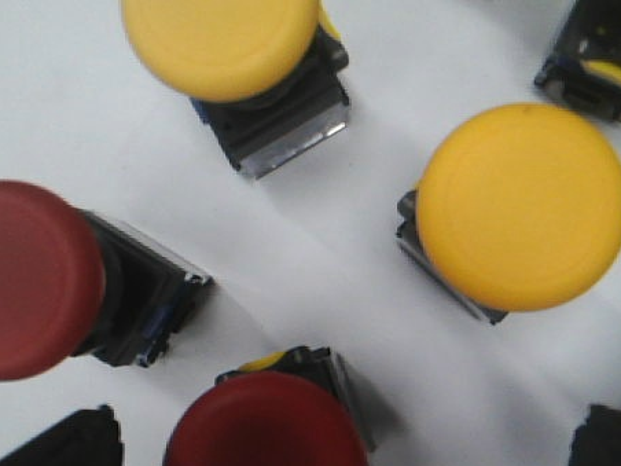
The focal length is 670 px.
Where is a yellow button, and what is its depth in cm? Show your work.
Position in the image: (524, 198)
Endpoints: (448, 282), (598, 132)
Size in the image = √((598 − 448)² + (282 − 132)²) = 212 px
Physical size ≈ 3.8 cm
Depth = focal length × physical size ÷ size in the image = 670 × 3.8 ÷ 212 = 12.0 cm
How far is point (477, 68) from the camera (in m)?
0.197
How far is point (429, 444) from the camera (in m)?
0.194
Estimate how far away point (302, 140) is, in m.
0.187
